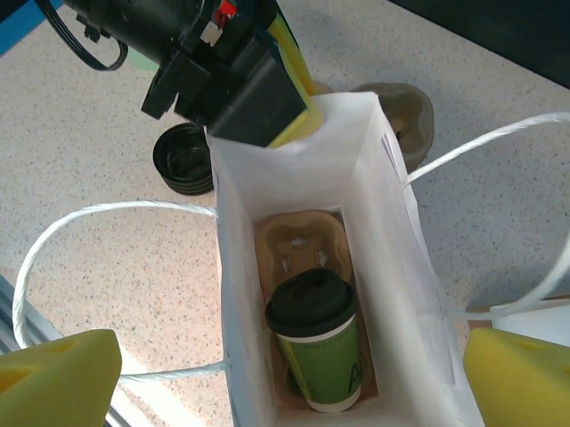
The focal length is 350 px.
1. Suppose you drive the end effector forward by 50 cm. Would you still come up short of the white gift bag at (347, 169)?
no
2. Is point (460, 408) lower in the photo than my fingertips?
yes
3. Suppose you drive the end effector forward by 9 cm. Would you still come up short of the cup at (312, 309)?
yes
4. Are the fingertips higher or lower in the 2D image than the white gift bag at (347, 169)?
lower
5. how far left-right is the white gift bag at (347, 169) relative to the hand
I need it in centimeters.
right by 5.2 cm
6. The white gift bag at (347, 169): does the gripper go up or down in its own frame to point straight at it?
down
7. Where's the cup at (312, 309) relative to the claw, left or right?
right
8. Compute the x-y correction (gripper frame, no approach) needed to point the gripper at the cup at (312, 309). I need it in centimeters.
right by 2.1 cm, down by 13.7 cm
